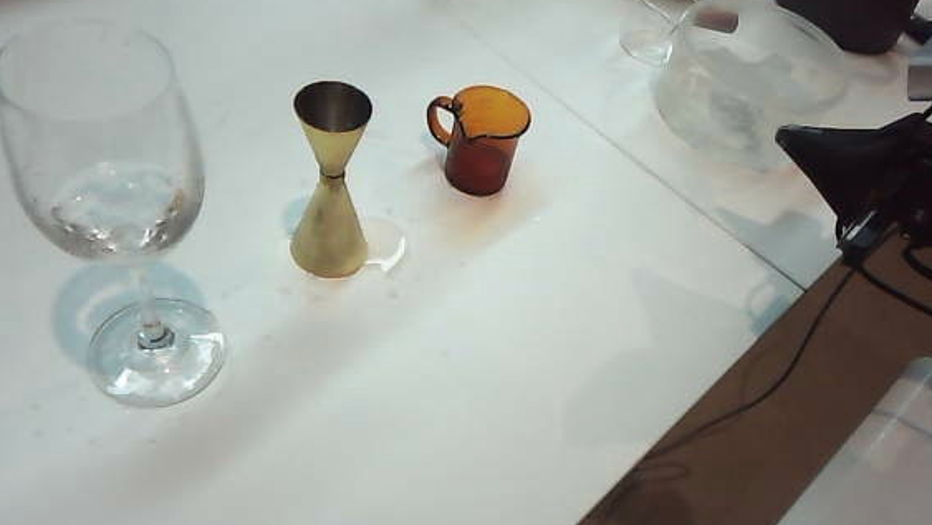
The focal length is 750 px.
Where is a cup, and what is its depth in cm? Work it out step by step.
Position in the image: (490, 121)
Edges: (469, 88), (499, 187)
Span in the image = sqrt((499 - 469)^2 + (187 - 88)^2) = 103 px
Actual span ≈ 7.5 cm
Distance from the camera = focal length * actual span / span in the image = 750 * 7.5 / 103 = 54.6 cm
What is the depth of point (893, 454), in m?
0.51
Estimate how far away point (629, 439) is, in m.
0.47
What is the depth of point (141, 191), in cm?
31.1
